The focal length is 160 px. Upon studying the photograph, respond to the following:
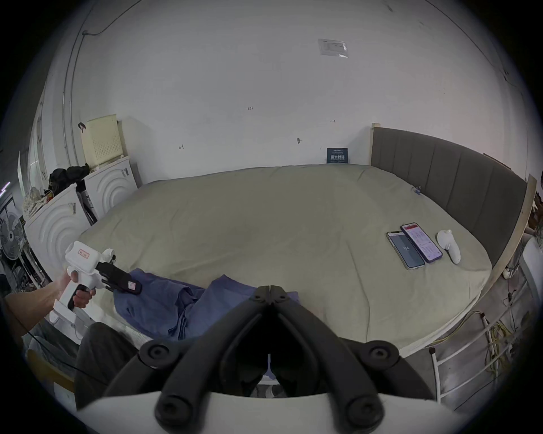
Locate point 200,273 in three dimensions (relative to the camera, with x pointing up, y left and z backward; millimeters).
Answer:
(-135, 169, -346)

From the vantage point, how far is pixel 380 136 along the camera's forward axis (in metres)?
0.859

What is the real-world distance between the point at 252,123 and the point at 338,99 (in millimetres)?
678

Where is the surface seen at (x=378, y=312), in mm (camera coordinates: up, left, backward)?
(-180, -203, -226)

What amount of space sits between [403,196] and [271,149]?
3.088ft

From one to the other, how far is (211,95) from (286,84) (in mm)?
559

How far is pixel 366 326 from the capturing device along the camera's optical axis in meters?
0.210

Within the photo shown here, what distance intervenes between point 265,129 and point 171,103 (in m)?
0.844

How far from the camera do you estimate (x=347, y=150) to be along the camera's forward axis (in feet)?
3.654

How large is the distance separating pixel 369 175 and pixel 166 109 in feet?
5.285

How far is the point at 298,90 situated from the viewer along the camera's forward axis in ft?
2.986

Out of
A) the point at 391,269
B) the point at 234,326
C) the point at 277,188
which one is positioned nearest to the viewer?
the point at 234,326

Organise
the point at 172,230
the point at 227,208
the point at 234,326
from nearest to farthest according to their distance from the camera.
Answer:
the point at 234,326
the point at 172,230
the point at 227,208

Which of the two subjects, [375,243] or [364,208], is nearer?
[375,243]

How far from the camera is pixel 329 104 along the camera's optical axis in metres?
0.948

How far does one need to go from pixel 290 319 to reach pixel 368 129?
1425 millimetres

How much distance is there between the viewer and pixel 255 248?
0.414 m

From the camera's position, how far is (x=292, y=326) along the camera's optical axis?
0.212ft

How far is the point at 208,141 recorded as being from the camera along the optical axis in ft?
3.697

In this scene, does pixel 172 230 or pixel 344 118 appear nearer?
pixel 172 230

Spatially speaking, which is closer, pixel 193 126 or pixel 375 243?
pixel 375 243

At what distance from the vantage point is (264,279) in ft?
1.080

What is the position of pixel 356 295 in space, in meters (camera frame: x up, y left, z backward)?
(-0.156, -0.169, -0.268)
